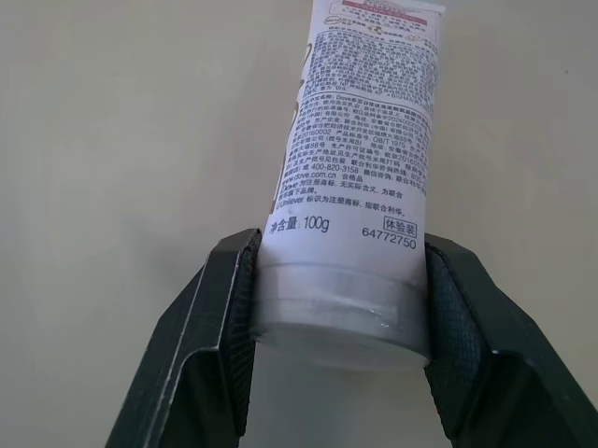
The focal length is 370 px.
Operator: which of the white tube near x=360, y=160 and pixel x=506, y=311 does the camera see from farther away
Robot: That's the white tube near x=360, y=160.
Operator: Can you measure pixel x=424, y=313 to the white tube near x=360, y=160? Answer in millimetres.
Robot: I'd say 37 millimetres.
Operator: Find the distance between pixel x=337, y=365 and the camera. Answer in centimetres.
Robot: I'd estimate 8.4 centimetres.
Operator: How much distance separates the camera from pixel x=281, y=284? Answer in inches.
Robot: 2.9 inches.
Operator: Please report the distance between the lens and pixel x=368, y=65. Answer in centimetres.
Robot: 10.5 centimetres, roughly.
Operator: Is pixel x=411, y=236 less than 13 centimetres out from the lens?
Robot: yes
